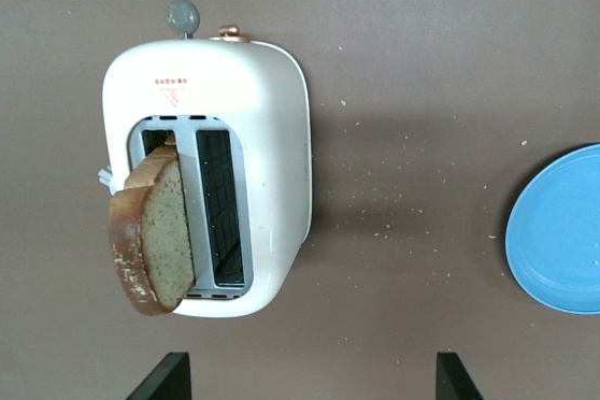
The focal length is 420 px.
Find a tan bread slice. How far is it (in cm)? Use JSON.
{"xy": [147, 217], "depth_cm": 26.1}
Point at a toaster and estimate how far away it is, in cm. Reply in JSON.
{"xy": [226, 91], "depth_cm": 28.8}
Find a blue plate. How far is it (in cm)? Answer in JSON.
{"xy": [594, 236], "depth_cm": 46.3}
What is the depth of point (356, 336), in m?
0.539
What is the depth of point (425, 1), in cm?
40.6
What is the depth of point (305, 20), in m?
0.420
